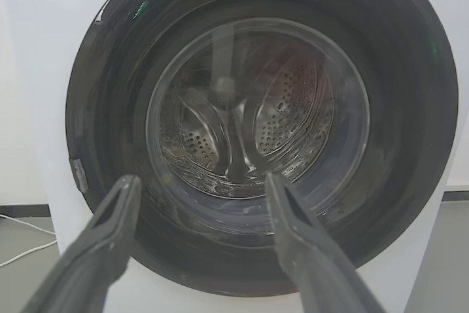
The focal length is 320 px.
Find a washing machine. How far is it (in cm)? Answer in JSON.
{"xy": [236, 59], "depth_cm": 43.0}
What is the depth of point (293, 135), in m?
0.51
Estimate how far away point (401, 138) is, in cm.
41.1
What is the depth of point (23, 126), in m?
0.99
